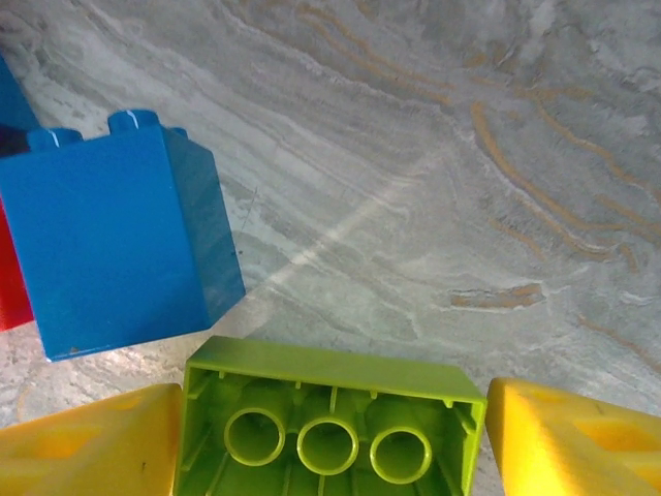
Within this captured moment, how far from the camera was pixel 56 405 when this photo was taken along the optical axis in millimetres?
107

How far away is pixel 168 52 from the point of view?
10.0cm

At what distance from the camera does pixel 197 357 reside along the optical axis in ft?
0.29

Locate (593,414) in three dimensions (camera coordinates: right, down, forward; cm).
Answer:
(4.7, 3.0, 7.2)

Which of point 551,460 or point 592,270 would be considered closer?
point 551,460

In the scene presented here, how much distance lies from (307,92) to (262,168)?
0.02 meters

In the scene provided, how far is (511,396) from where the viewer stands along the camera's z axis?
82 millimetres

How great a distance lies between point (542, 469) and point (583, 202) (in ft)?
0.22

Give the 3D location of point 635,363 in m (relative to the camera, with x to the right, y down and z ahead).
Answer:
(0.081, 0.031, 0.107)

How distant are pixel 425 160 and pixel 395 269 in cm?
2.9

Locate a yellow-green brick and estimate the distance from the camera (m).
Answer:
[331, 377], 0.086 m

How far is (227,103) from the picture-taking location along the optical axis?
3.99 inches

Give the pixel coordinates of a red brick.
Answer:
(8, 293)

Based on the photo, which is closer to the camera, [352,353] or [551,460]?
[551,460]

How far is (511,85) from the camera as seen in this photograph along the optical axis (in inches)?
3.98

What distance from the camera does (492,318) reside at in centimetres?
10.6

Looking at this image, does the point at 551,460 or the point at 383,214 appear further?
the point at 383,214

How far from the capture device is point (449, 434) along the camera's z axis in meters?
0.09

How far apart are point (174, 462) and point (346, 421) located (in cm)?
3.9

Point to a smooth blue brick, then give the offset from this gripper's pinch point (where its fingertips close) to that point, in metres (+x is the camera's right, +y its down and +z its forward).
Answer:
(114, 248), offset (-0.040, -0.035, -0.021)
